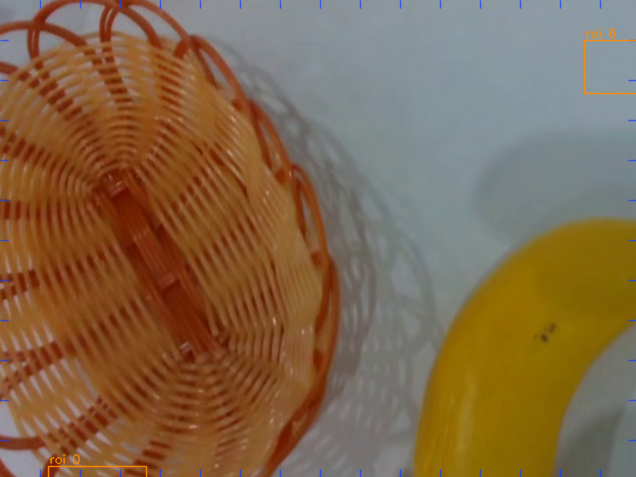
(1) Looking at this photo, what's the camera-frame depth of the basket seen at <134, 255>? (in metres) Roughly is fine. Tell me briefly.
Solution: Its depth is about 0.24 m.
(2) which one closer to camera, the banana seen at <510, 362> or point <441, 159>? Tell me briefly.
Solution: The banana seen at <510, 362> is in front.
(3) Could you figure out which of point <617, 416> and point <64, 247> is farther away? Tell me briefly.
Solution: Point <64, 247> is further.
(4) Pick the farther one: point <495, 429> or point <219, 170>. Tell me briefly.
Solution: The farther one is point <219, 170>.
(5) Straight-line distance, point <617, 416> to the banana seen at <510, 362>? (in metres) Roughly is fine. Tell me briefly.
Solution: Estimated: 0.04 m.
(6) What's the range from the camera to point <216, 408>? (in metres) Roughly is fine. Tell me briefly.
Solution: 0.21 m or so.
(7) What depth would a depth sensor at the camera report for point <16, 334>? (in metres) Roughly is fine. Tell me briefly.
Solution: Around 0.22 m.
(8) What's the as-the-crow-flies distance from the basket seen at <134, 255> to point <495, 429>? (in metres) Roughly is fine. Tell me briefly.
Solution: My estimate is 0.14 m.
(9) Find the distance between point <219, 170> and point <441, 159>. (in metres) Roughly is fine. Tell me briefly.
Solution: About 0.08 m apart.
